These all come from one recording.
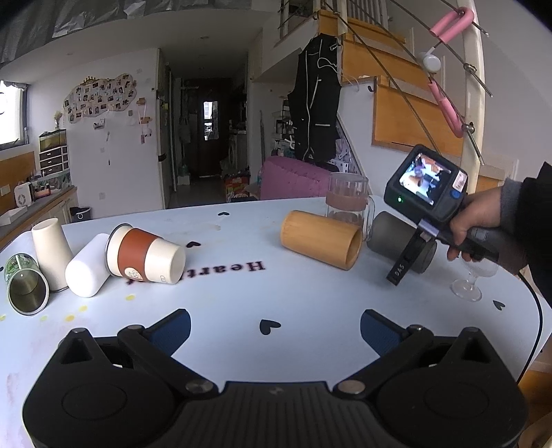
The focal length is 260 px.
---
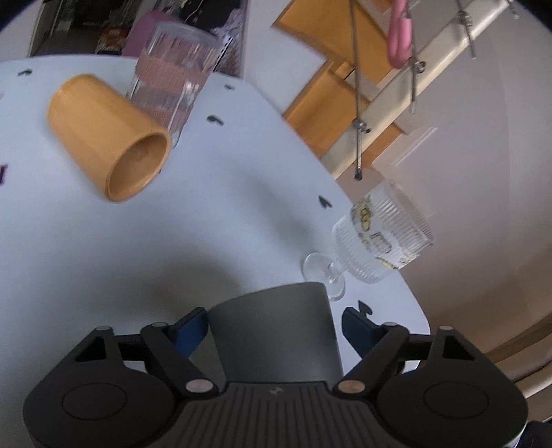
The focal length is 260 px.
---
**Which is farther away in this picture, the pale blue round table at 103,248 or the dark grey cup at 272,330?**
pale blue round table

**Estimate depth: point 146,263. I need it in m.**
0.17

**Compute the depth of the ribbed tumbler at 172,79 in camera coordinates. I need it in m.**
0.17

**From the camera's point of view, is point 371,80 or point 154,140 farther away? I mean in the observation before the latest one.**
point 154,140

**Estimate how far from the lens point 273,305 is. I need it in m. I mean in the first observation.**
0.31

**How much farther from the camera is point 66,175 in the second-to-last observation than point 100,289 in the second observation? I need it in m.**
1.88

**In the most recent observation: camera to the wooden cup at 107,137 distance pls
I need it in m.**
0.14

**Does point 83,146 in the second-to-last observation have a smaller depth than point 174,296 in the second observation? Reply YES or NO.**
NO

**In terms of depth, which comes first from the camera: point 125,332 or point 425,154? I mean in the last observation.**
point 125,332

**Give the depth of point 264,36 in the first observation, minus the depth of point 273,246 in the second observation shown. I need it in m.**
1.39

